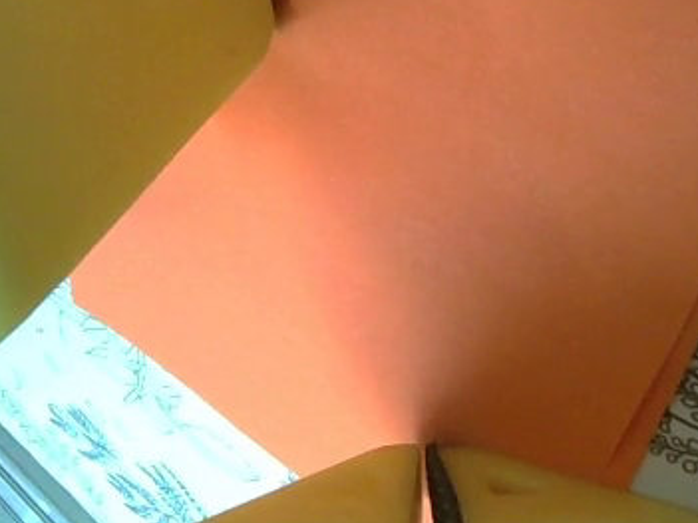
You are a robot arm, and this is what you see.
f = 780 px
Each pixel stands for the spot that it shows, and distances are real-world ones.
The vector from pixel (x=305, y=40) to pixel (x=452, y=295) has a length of 3 centimetres.
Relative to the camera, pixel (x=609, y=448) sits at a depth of 7 centimetres.
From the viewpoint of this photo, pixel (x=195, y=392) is 13 centimetres away.
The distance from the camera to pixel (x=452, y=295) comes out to 8 centimetres.
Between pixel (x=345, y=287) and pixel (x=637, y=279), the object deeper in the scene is pixel (x=345, y=287).
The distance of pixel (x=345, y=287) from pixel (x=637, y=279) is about 4 centimetres.
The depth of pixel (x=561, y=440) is 8 centimetres.
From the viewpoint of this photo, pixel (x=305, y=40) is 7 centimetres away.
